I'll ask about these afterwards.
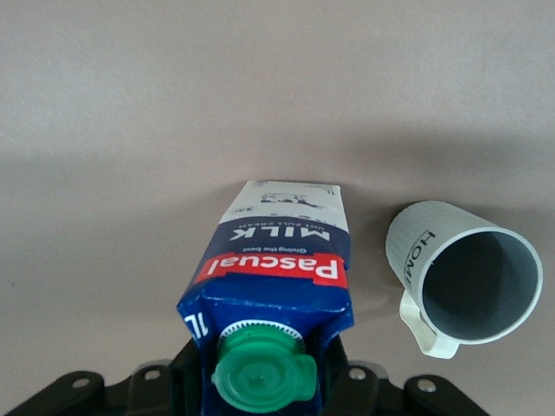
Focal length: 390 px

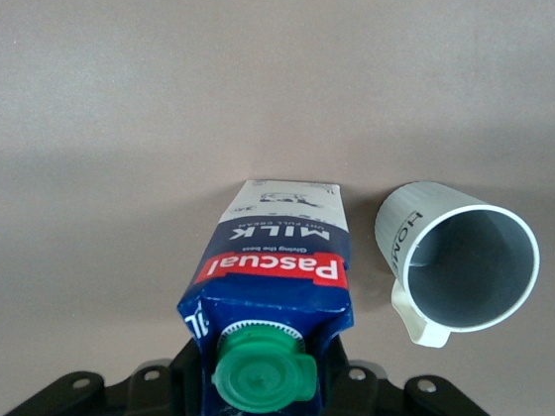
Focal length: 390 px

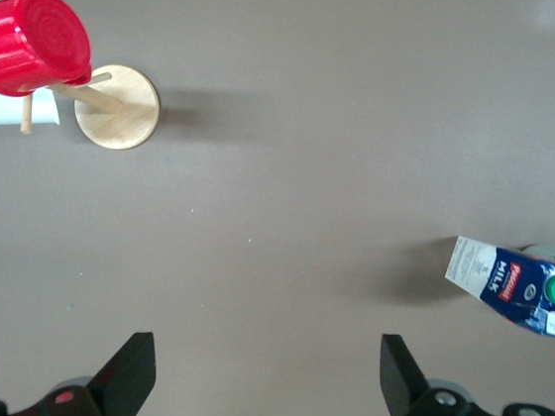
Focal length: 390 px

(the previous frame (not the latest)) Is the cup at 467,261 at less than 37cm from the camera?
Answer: yes
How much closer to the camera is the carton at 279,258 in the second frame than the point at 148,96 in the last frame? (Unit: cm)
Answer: 42.6cm
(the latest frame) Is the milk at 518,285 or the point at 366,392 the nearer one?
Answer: the milk at 518,285
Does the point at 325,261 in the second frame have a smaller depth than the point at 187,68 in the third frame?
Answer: yes
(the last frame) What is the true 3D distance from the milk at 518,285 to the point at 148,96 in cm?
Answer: 55.6cm
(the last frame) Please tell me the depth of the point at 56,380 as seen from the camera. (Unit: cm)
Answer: 63.2cm
